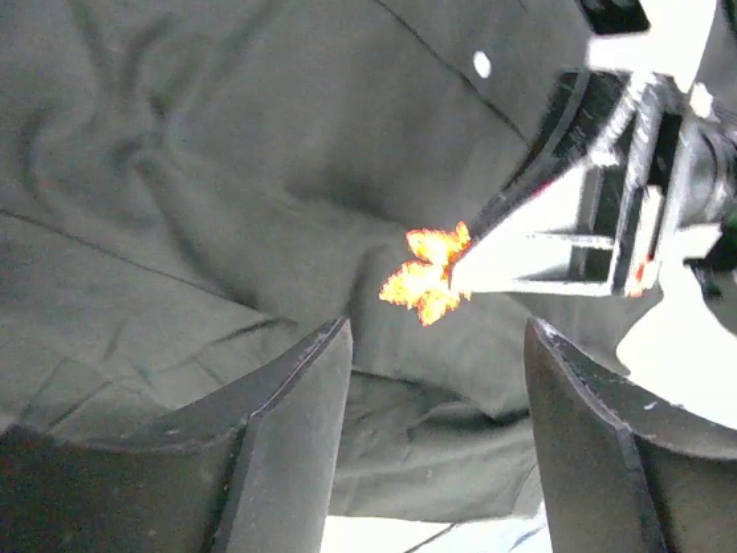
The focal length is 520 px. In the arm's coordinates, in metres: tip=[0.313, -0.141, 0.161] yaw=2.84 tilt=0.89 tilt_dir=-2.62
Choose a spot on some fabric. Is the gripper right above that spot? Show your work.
Fabric: at (233, 123)
Going straight down, the gripper lands at: (257, 249)
Offset right in the picture ≈ -0.008 m
Offset up in the picture ≈ 0.059 m
Picture right, in the arm's axes = (cos(yaw), sin(yaw)) = (cos(2.84), sin(2.84)) = (-0.955, 0.297)
Picture up, in the arm's axes = (-sin(yaw), cos(yaw)) = (-0.297, -0.955)
Move = offset right × picture right + offset up × picture up = -0.008 × (-0.955, 0.297) + 0.059 × (-0.297, -0.955) = (-0.010, -0.059) m
New position = tip + move = (0.313, -0.141) + (-0.010, -0.059) = (0.303, -0.200) m
Distance to move = √((-0.010)² + (-0.059)²) = 0.060 m
Lined up (within 0.02 m)? 0.060 ≥ 0.02, so no
